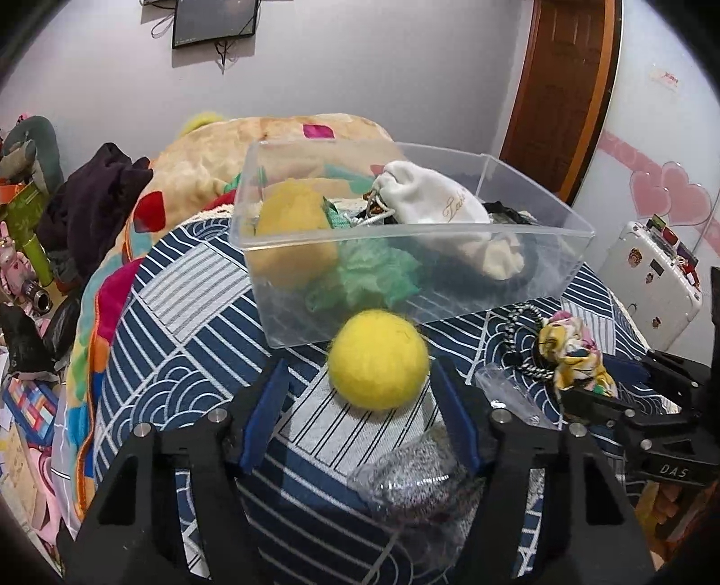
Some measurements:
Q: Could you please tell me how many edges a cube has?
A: A cube has 12 edges.
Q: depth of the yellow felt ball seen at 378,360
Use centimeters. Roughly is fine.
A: 11 centimeters.
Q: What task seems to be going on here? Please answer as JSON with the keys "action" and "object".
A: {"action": "picking up or placing", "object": "yellow ball"}
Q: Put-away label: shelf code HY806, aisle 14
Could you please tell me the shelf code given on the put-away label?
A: The shelf code is HY806.
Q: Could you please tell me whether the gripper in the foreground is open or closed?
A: The gripper in the foreground is open.
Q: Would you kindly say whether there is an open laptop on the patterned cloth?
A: No, there is no open laptop on the patterned cloth.
